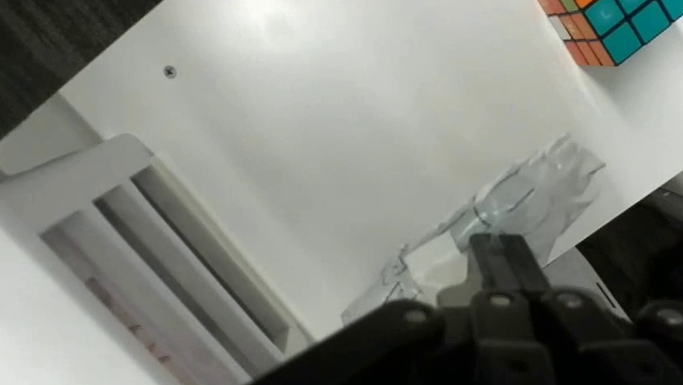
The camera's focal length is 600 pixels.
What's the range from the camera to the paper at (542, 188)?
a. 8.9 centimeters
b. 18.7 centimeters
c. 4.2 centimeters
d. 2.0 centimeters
b.

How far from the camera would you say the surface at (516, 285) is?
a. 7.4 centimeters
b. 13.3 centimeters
b.

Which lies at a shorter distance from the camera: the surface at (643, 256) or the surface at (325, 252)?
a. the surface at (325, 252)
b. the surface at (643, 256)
a.

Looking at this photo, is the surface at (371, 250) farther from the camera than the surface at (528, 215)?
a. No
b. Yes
b.

